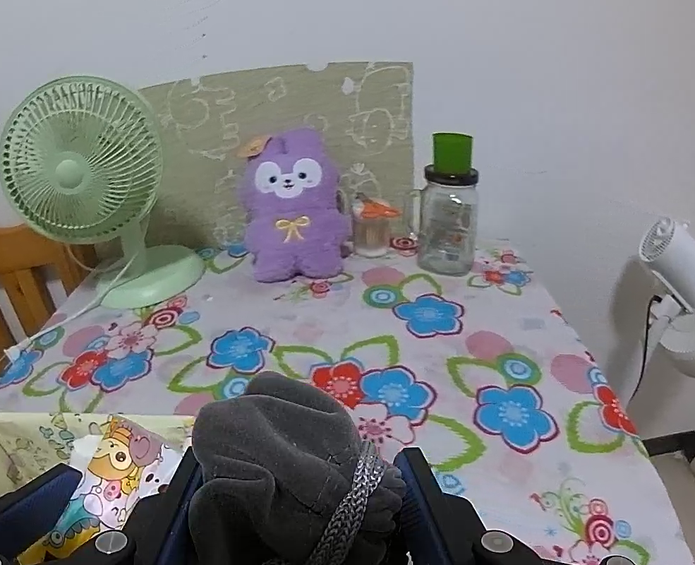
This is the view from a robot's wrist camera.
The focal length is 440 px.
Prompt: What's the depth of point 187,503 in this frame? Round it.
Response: 3 inches

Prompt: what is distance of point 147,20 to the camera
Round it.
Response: 21 inches

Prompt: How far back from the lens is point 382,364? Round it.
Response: 17 inches

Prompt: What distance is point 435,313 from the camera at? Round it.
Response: 20 inches

